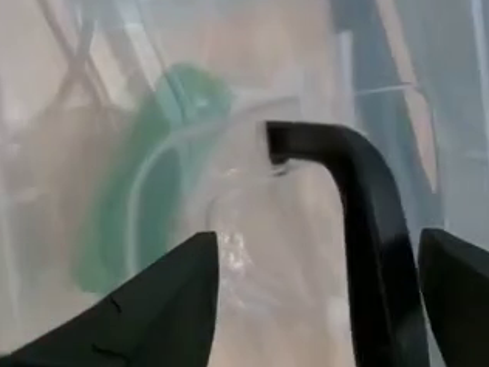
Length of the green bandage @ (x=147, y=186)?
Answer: 13.1 cm
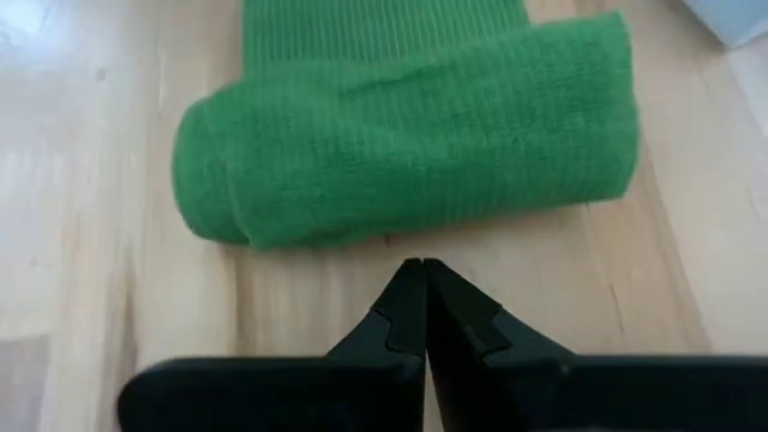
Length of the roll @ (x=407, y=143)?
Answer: 11.4 cm
